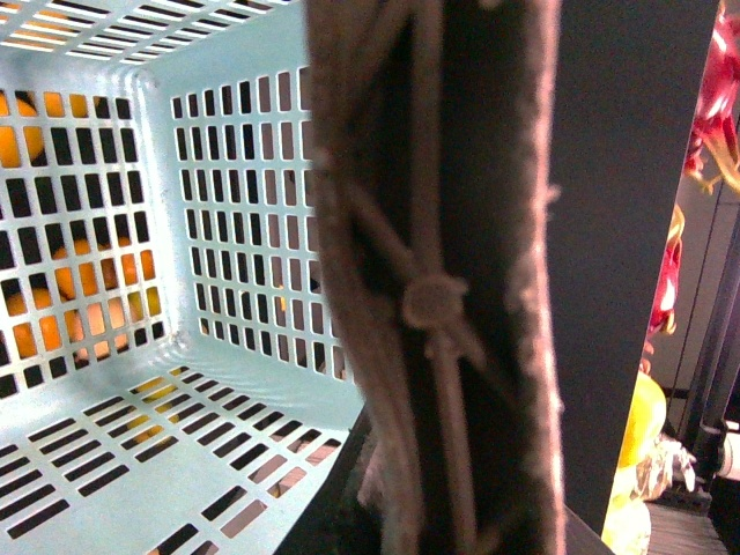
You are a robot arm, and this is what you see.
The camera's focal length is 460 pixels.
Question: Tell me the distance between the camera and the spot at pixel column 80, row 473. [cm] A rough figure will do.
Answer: 25 centimetres

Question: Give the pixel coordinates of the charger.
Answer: not in the image

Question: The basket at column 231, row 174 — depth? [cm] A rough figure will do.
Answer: 30 centimetres

